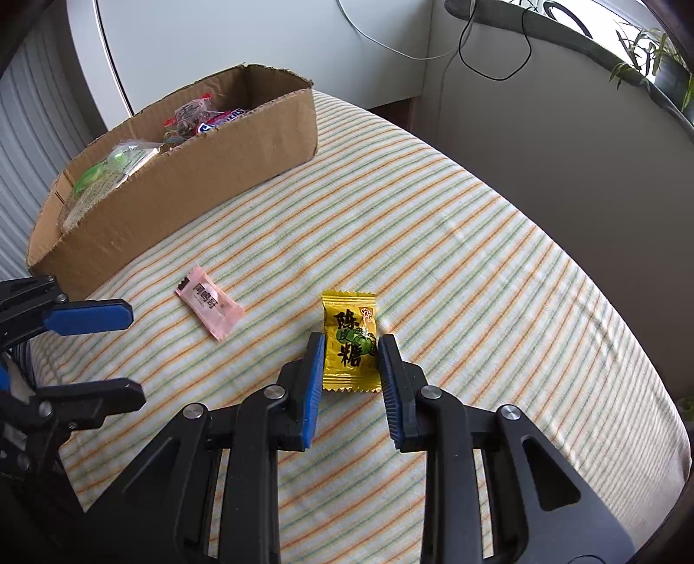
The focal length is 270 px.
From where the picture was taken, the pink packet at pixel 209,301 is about fourteen centimetres away.
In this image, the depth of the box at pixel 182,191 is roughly sixteen centimetres.
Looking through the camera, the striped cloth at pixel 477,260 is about fifteen centimetres away.
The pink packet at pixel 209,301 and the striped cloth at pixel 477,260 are sixteen centimetres apart.
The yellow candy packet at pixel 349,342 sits twelve centimetres from the camera.
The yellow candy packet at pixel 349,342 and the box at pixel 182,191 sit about sixteen centimetres from each other.
